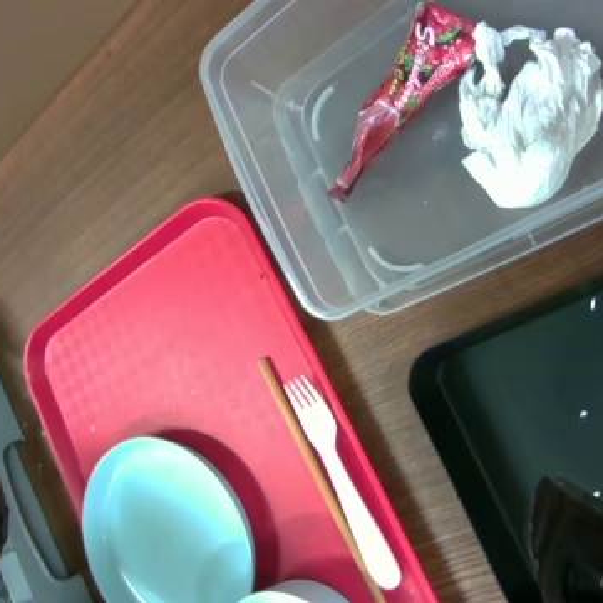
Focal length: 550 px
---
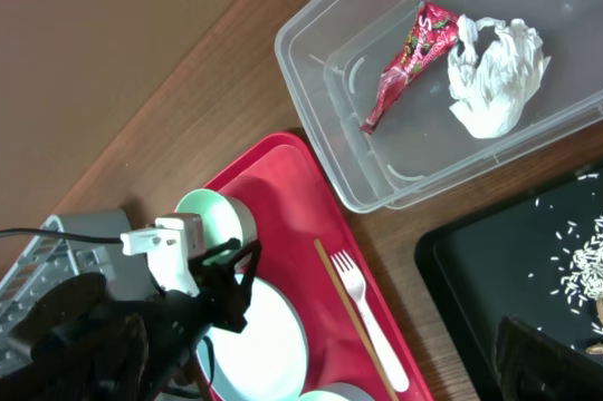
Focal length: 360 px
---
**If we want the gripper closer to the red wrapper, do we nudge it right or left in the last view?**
right

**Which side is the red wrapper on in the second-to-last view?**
right

